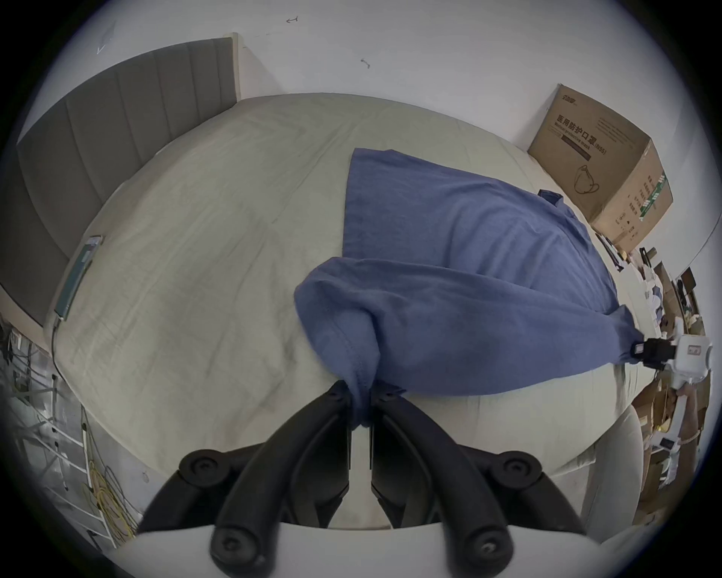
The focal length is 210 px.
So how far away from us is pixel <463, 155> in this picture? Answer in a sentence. The depth at pixel <463, 155> is 40.9 cm.
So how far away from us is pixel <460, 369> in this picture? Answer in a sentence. The depth at pixel <460, 369> is 15.1 cm.
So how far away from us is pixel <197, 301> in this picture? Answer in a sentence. The depth at pixel <197, 301> is 15.6 cm.
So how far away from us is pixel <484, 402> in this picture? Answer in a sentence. The depth at pixel <484, 402> is 14.6 cm.
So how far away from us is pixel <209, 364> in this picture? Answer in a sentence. The depth at pixel <209, 364> is 13.2 cm.
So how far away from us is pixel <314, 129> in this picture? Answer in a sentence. The depth at pixel <314, 129> is 37.4 cm.
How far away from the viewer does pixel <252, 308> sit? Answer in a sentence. Pixel <252, 308> lies at roughly 16.1 cm from the camera.
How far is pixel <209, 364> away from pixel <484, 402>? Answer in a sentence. The direct distance between pixel <209, 364> and pixel <484, 402> works out to 22.6 cm.
